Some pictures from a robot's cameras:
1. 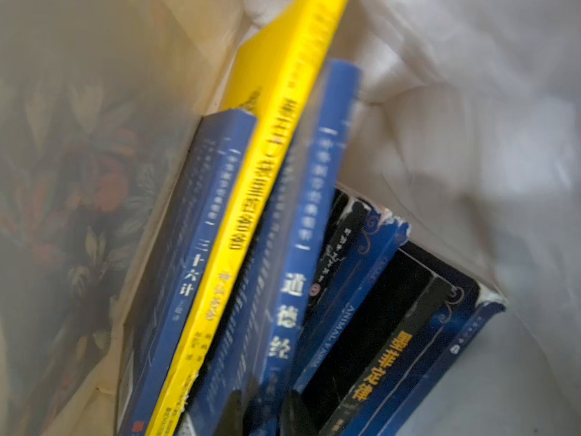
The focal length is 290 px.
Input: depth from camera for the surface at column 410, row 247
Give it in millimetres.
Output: 133 mm
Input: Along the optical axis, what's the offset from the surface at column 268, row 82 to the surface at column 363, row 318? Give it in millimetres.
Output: 21 mm
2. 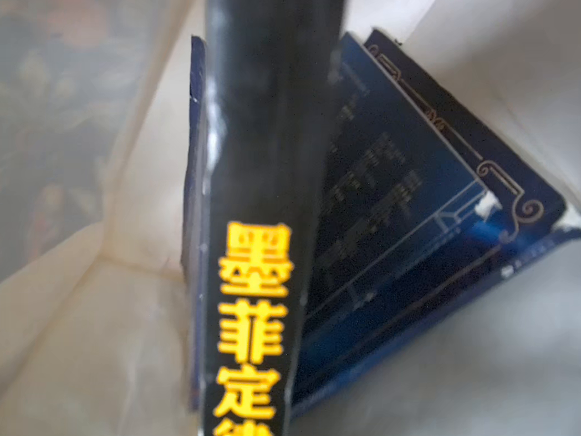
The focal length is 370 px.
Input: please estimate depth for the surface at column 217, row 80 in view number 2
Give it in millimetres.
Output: 44 mm
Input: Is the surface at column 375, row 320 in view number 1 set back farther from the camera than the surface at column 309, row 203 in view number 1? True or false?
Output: true
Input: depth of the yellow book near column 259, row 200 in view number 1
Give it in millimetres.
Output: 113 mm
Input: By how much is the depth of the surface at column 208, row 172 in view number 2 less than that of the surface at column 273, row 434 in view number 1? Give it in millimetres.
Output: 32 mm
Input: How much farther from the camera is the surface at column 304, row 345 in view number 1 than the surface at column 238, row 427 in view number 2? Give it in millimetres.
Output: 83 mm
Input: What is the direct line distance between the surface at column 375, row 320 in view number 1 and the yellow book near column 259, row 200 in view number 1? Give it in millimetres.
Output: 73 mm
